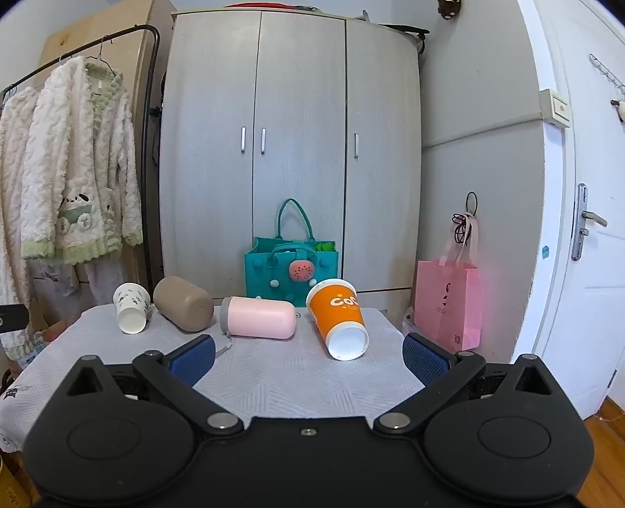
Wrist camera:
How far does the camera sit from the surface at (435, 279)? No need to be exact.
96 centimeters.
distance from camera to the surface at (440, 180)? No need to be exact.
105 centimeters.
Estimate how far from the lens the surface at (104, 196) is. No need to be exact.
72 centimeters.
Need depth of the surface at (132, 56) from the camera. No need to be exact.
81 centimeters.
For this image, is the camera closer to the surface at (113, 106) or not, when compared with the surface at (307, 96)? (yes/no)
Yes.
